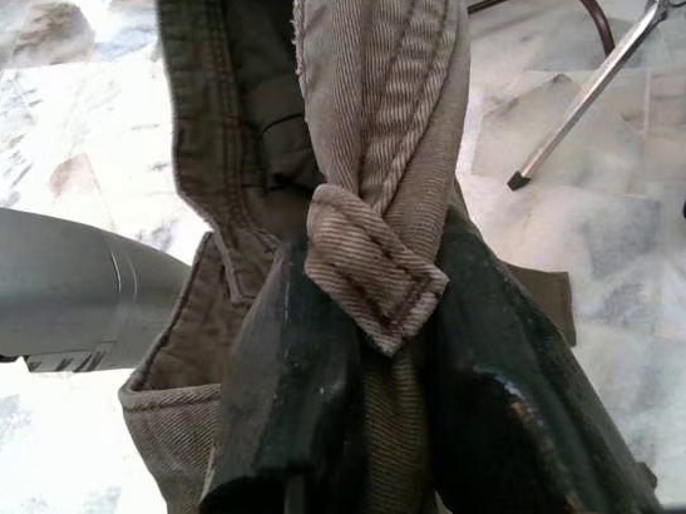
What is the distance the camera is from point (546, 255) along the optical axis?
916mm

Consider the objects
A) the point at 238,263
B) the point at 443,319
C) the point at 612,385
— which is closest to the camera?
the point at 443,319

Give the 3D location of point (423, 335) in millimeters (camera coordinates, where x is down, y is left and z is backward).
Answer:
(10, -10, -63)

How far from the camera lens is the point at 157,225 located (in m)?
1.097

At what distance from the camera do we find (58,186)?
1.261 metres

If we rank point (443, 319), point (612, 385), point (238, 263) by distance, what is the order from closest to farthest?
1. point (443, 319)
2. point (238, 263)
3. point (612, 385)

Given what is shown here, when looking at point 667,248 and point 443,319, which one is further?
point 667,248

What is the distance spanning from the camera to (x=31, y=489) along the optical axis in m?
0.869

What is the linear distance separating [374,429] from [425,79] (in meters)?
0.050

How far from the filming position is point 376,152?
2.81 inches

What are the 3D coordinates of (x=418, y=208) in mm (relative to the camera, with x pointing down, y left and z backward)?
(-7, -10, -70)

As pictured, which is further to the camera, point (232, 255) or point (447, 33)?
point (232, 255)

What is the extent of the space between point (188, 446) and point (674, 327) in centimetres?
90.6

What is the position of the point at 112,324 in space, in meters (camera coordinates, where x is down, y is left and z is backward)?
(0.041, 0.140, -0.298)

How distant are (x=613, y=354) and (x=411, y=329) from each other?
2.841 feet

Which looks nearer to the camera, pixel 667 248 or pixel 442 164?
pixel 442 164

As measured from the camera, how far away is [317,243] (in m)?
0.063

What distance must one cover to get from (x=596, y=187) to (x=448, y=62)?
101.0 cm

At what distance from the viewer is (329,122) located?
74 mm

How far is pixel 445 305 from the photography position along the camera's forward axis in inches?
2.41

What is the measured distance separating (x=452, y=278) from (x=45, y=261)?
0.872 ft

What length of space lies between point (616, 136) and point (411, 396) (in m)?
1.134

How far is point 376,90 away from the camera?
0.074 metres
